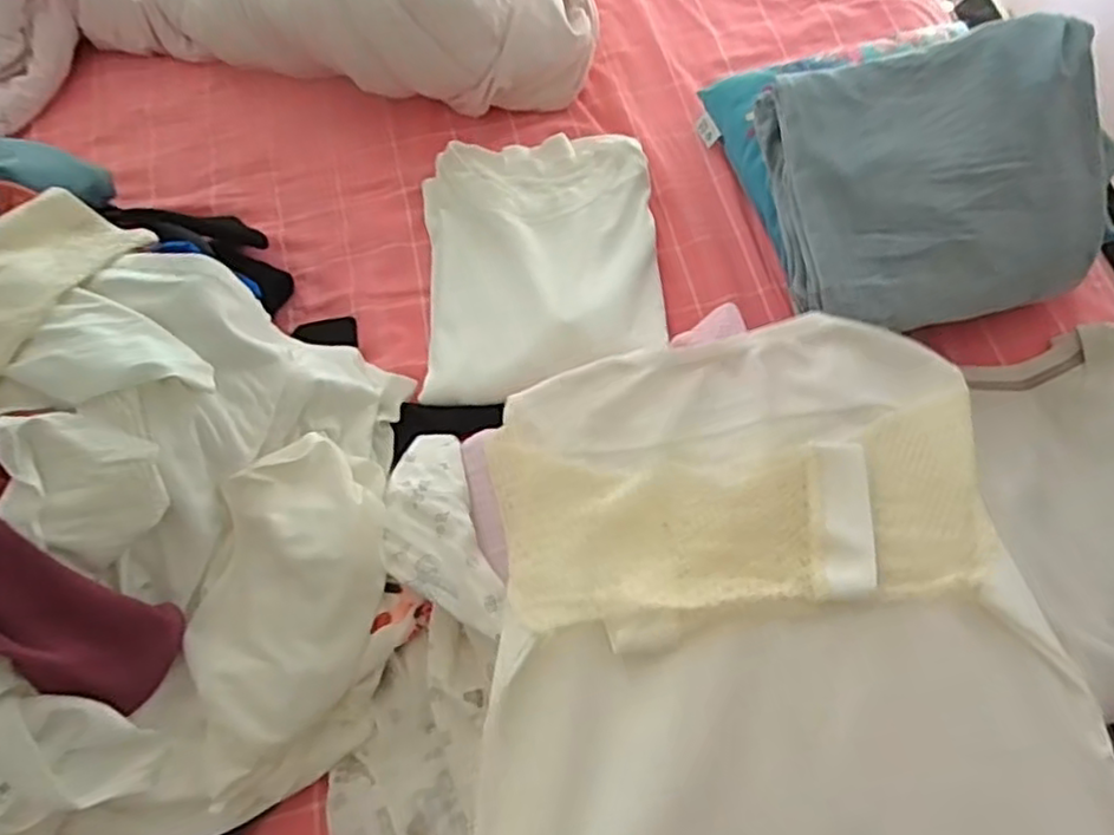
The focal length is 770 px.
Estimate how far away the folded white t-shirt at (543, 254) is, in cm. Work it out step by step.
Opposite edges: (506, 147), (506, 400)
Actual size: about 26.0 cm
Apparent size = 400 - 147 = 253 px
Depth = focal length * actual size / apparent size = 770 * 26.0 / 253 = 79.1 cm
